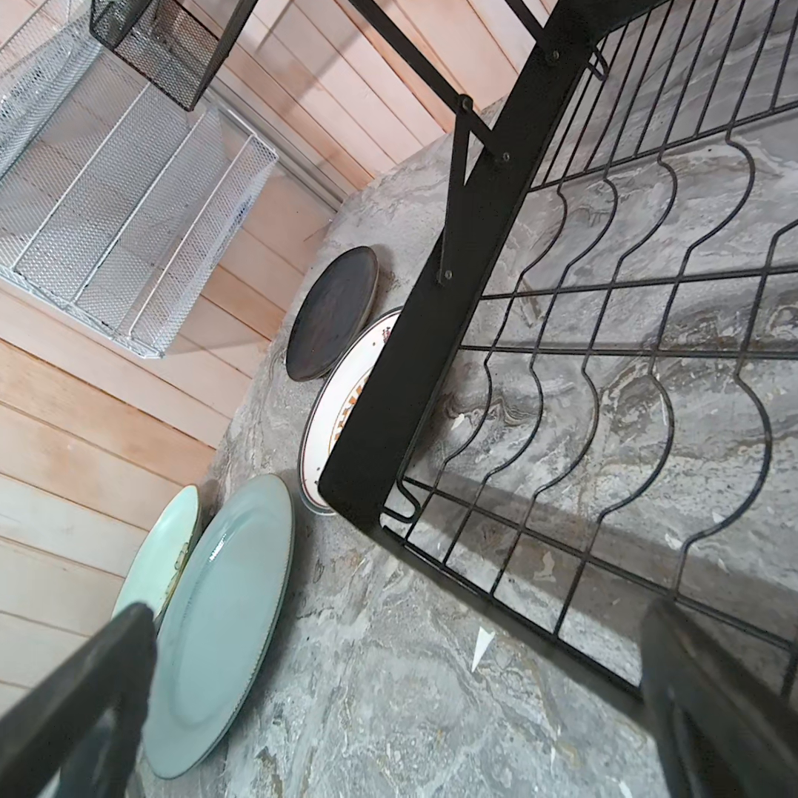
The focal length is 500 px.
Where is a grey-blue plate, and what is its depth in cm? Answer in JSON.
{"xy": [219, 620], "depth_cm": 45.4}
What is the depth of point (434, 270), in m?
0.33
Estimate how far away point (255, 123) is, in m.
0.79
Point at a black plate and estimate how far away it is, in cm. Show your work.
Location: (338, 302)
Edges: (291, 377), (373, 252)
Apparent size = √((373 − 291)² + (377 − 252)²) = 149 px
Physical size ≈ 16.8 cm
Depth = focal length × physical size ÷ apparent size = 500 × 16.8 ÷ 149 = 56.4 cm
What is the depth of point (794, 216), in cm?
22.7
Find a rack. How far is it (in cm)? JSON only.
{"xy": [753, 385], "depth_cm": 20.8}
